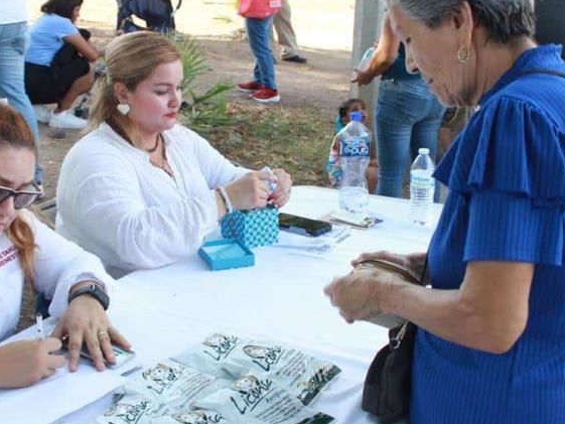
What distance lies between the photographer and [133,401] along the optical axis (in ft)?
5.07

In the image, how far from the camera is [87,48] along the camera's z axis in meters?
6.70

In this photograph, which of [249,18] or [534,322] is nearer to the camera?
[534,322]

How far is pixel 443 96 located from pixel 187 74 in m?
5.75

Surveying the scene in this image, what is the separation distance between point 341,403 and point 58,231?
1.36 meters

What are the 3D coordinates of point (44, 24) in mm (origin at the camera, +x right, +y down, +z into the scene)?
(-2041, -1609, 6625)

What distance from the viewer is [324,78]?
33.8 feet

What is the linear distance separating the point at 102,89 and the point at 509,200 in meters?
1.89

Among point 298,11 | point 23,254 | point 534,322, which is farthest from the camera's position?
point 298,11

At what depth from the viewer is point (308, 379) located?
1.66 meters

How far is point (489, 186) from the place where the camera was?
48.3 inches

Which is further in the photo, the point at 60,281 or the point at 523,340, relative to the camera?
the point at 60,281

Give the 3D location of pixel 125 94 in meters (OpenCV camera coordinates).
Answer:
(-0.54, -0.41, 2.67)

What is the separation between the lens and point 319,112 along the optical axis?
8.26 m

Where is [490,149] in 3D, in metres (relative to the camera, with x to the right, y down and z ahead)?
(0.32, -0.10, 1.23)

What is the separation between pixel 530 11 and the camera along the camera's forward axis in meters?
1.36

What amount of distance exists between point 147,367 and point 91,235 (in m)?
0.86

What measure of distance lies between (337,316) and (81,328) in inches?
27.1

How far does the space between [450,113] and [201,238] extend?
3134mm

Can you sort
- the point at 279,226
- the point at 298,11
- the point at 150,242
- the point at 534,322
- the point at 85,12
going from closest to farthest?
the point at 534,322, the point at 150,242, the point at 279,226, the point at 85,12, the point at 298,11

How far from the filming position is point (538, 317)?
52.4 inches

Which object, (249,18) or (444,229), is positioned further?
(249,18)

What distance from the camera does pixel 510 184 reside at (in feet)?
3.94
